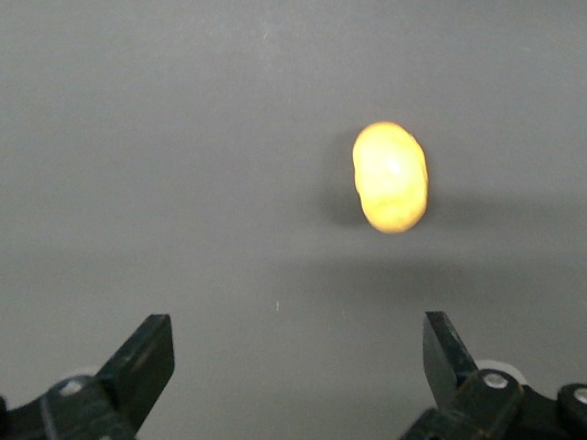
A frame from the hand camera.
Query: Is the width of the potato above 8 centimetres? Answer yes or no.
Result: no
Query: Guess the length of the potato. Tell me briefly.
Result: 9.6 centimetres end to end.
